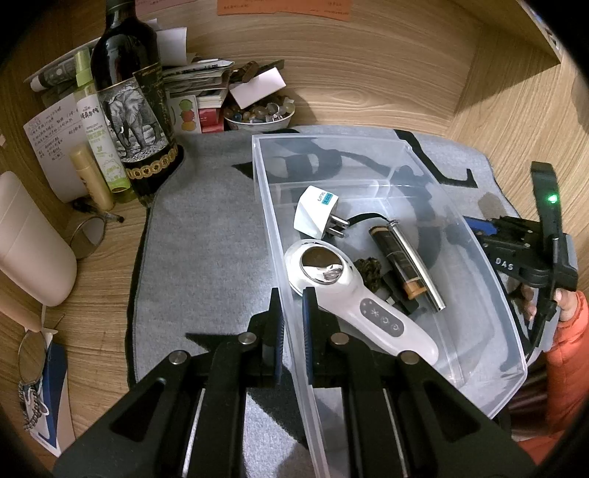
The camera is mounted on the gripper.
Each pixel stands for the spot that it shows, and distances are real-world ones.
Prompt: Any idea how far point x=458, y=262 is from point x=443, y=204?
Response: ~5.4 cm

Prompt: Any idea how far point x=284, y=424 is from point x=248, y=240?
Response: ~16.3 cm

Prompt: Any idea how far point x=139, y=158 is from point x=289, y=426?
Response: ~26.8 cm

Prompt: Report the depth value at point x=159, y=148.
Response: 18.7 cm or so.

